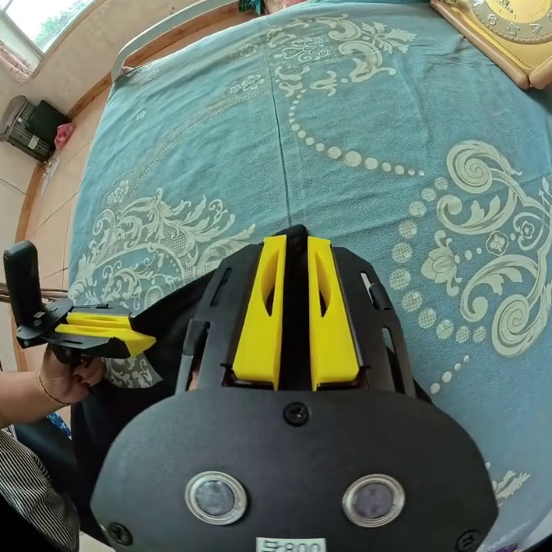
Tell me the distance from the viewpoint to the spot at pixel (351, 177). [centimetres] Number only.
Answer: 20.5
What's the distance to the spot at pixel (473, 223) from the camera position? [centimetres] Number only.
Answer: 16.4
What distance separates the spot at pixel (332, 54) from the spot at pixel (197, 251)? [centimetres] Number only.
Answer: 36.5
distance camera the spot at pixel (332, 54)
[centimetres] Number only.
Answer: 22.4
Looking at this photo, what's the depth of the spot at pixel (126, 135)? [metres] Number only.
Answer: 0.319
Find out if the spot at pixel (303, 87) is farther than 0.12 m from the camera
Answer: Yes.
